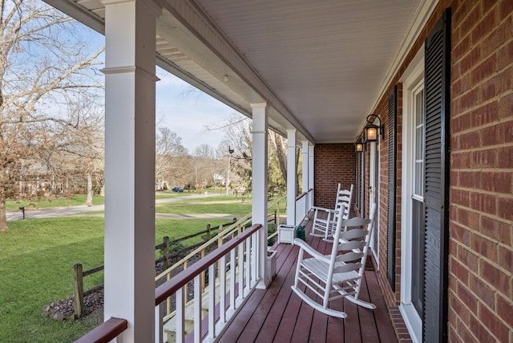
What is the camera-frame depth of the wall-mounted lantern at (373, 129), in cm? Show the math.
Edge pixels: (373, 113), (373, 142)
Physical size across the line of sight ≈ 38.7 cm
Apparent size = 142 − 113 = 29 px
Focal length ≈ 300 px
Depth = focal length × physical size ÷ apparent size = 300 × 38.7 ÷ 29 = 400.3 cm
